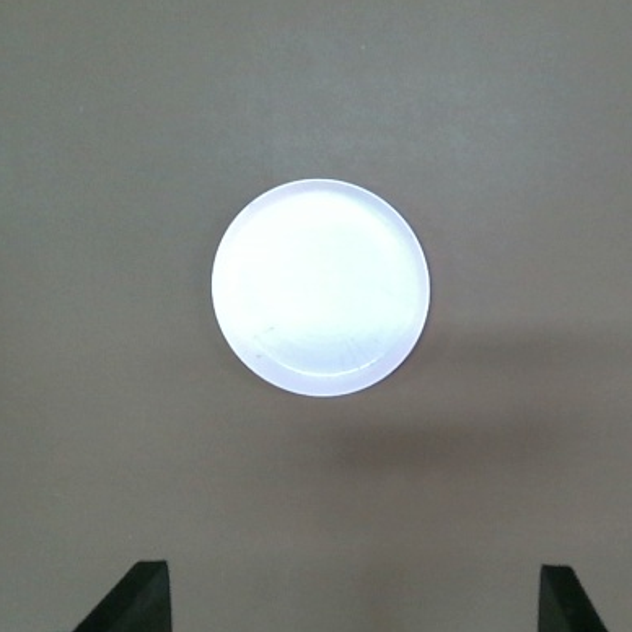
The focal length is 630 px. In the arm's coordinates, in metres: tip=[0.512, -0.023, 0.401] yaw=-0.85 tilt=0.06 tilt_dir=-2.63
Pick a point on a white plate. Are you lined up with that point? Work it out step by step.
White plate: at (320, 289)
Spot straight below the gripper: (390, 340)
Gap right in the picture ~ -0.060 m
Gap up in the picture ~ 0.046 m
Picture right, in the arm's axes = (cos(yaw), sin(yaw)) = (cos(-0.85), sin(-0.85)) = (0.660, -0.751)
Picture up, in the arm's axes = (-sin(yaw), cos(yaw)) = (0.751, 0.660)
Move = gap right * picture right + gap up * picture up = -0.060 * (0.660, -0.751) + 0.046 * (0.751, 0.660) = (-0.005, 0.075) m
Goal = tip + move = (0.512, -0.023) + (-0.005, 0.075) = (0.507, 0.052) m
Length of the move = sqrt((-0.005)**2 + 0.075**2) = 0.075 m
Lined up (within 0.02 m)? 0.075 >= 0.02, so no
